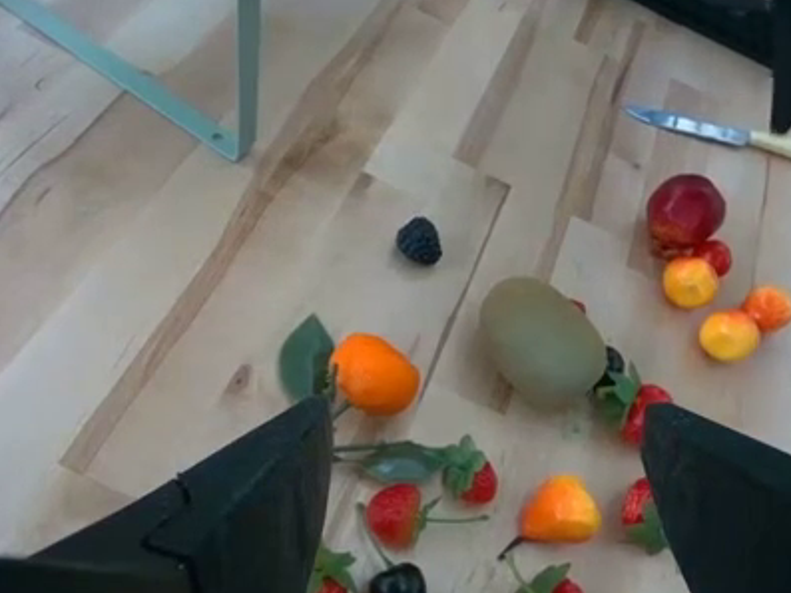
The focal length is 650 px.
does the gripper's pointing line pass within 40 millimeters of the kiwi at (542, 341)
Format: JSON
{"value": false}
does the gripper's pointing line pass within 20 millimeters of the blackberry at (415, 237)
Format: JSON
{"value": false}
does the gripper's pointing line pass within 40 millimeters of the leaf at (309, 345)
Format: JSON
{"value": false}
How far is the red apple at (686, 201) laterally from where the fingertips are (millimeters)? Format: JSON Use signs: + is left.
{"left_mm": -148}
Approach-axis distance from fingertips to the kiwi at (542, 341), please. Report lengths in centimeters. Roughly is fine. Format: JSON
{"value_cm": 20}
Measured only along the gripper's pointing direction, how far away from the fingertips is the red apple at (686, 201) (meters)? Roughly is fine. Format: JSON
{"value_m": 0.31}
